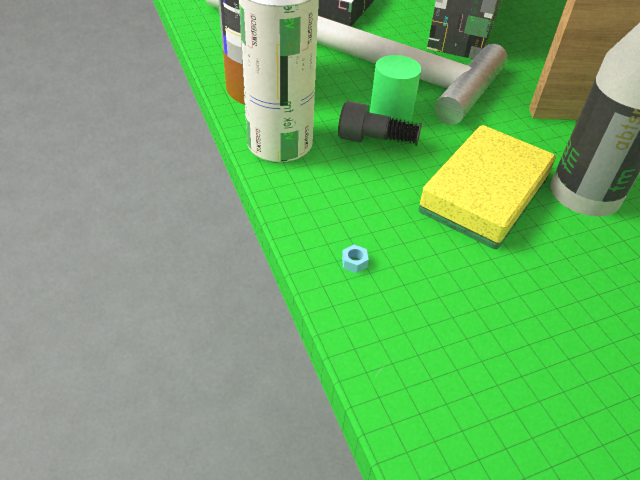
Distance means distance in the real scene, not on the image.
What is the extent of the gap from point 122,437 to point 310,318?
32.87 inches

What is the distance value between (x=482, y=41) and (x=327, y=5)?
164 millimetres

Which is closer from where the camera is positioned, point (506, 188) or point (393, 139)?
point (506, 188)

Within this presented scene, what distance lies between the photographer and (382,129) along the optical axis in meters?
0.471

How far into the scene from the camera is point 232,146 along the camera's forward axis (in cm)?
48.0

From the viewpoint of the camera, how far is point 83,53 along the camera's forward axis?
1.950m

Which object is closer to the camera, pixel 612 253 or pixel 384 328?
pixel 384 328

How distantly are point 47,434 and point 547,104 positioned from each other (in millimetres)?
992

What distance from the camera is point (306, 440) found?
107.2 cm

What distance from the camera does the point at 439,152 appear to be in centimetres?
48.6

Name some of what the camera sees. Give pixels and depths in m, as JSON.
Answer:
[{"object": "hammer", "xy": [432, 65], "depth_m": 0.539}, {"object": "bolt", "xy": [374, 125], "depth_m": 0.472}]

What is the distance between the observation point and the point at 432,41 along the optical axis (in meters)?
0.594

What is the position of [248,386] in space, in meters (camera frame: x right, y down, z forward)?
(-0.138, 0.283, 1.141)

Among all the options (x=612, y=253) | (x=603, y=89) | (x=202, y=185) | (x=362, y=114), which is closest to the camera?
(x=603, y=89)

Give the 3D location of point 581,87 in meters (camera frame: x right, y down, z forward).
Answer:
(0.220, -0.129, 0.499)

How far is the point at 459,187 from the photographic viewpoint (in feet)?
1.374

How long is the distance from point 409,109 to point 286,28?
0.154 m

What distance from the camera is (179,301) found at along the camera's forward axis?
4.177 feet
